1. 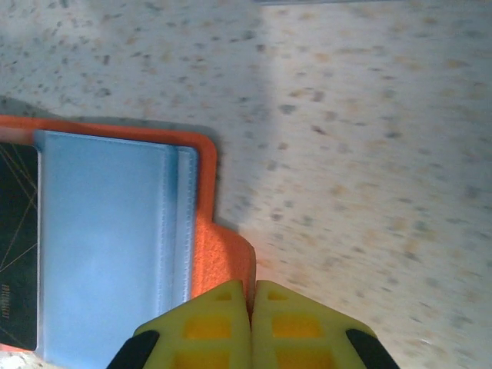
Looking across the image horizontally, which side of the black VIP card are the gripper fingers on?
right

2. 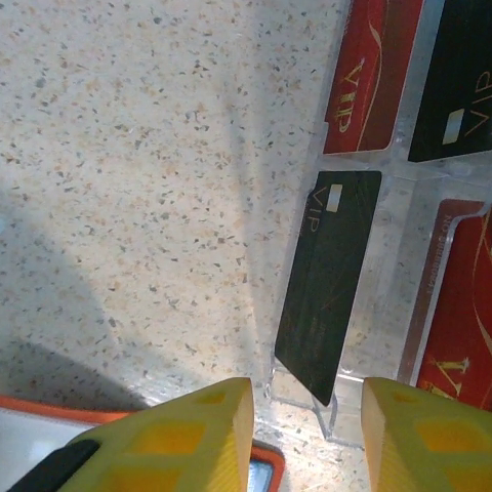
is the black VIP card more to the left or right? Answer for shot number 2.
right

